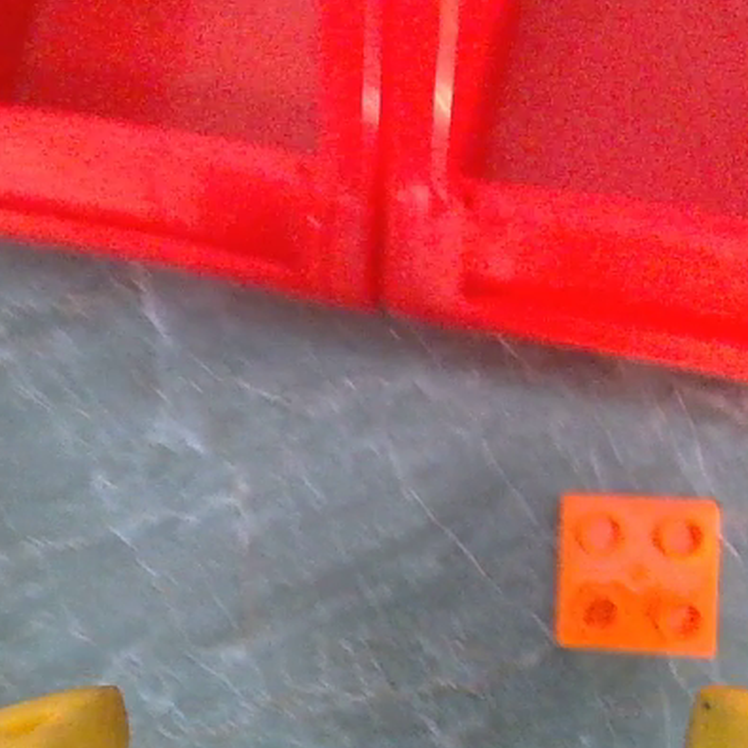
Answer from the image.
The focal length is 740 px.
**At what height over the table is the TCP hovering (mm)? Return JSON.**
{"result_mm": 72}

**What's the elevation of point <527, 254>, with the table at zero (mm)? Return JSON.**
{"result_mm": 42}

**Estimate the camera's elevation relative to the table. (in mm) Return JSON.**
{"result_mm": 168}

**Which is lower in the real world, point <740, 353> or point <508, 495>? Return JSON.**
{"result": "point <508, 495>"}

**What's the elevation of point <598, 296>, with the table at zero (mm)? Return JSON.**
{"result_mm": 36}

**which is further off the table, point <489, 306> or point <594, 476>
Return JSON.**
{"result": "point <489, 306>"}

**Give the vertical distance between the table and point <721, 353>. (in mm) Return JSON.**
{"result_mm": 31}

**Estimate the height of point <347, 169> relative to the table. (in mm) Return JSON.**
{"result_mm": 54}

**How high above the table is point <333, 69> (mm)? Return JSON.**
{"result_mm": 66}

